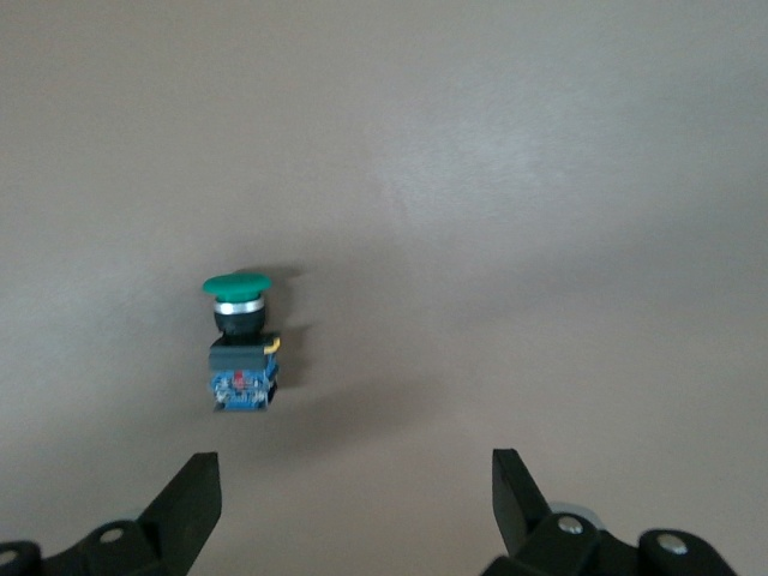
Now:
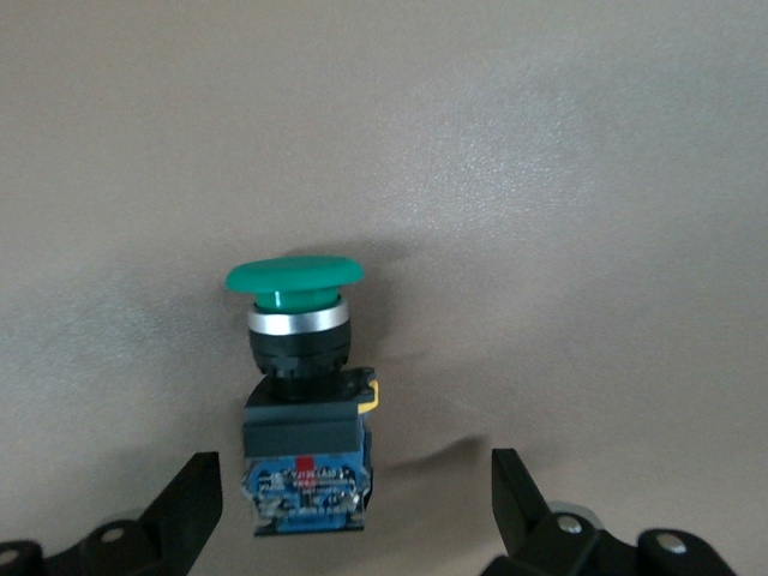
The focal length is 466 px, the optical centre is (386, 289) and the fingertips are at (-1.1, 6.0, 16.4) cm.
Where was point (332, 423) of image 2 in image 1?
[252, 356]
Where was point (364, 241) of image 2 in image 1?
[275, 266]
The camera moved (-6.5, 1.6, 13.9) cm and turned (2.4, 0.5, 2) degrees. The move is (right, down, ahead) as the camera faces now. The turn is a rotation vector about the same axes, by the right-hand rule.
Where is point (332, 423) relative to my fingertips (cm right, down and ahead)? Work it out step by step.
Match in image 1: (252, 356)
Lens distortion: small
Without the rotation = (252, 356) rotated by (-2.4, -0.5, -2) degrees = (249, 381)
Parallax in x = 249 - 332 = -83 px
Pixels from centre = 249 - 386 = -137 px
Depth = (focal length * move right - pixels from centre * move ahead) / parallax = (466 * (-6.5) - (-137) * 13.9) / (-83) = (-3029 - (-1904.3)) / (-83) = -1124.7 / (-83) = 13.6 cm
Right of the camera = (x - centre x) * depth / focal length = (332 - 386) * 13.6 / 466 = -1.6 cm
Down from the camera = (y - centre y) * depth / focal length = (423 - 289) * 13.6 / 466 = 3.9 cm
Offset = (right, down, depth) - fingertips = (-1.6, 3.9, 13.6) - (-1.1, 6.0, 16.4) = (-0.5, -2.1, -2.8) cm
Between the fingers? no
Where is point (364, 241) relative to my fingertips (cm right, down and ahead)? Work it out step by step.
Match in image 1: (275, 266)
Lens distortion: small
Without the rotation = (275, 266) rotated by (-2.4, -0.5, -2) degrees = (270, 289)
Parallax in x = 270 - 364 = -94 px
Pixels from centre = 270 - 386 = -116 px
Depth = (focal length * move right - pixels from centre * move ahead) / parallax = (466 * (-6.5) - (-116) * 13.9) / (-94) = (-3029 - (-1612.4)) / (-94) = -1416.6 / (-94) = 15.1 cm
Right of the camera = (x - centre x) * depth / focal length = (364 - 386) * 15.1 / 466 = -0.7 cm
Down from the camera = (y - centre y) * depth / focal length = (241 - 289) * 15.1 / 466 = -1.6 cm
Offset = (right, down, depth) - fingertips = (-0.7, -1.6, 15.1) - (-1.1, 6.0, 16.4) = (0.4, -7.6, -1.3) cm
Between the fingers? no
